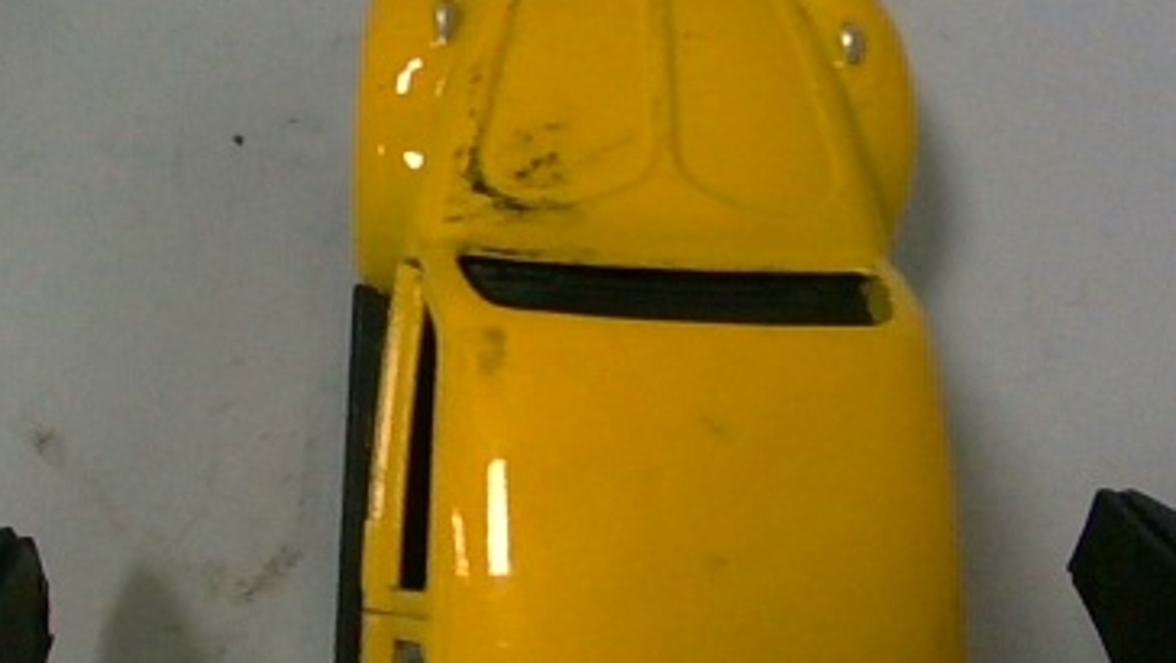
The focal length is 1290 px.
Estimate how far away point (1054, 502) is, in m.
0.125
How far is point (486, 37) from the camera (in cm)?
10.1
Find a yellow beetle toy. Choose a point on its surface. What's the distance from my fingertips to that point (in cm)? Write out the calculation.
Where the fingertips would meet: pixel (506, 541), depth: about 10.0 cm
Yellow beetle toy: pixel (667, 496), depth: about 8.2 cm
Ahead = object depth - fingertip depth = 8.2 - 10.0 = -1.8 cm
Right of the fingertips: about 0.9 cm
Down from the fingertips: about -0.7 cm
Straight-line distance = sqrt(ahead^2 + right^2 + down^2) = sqrt((-1.8)^2 + 0.9^2 + (-0.7)^2) = 2.1 cm
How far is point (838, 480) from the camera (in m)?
0.085
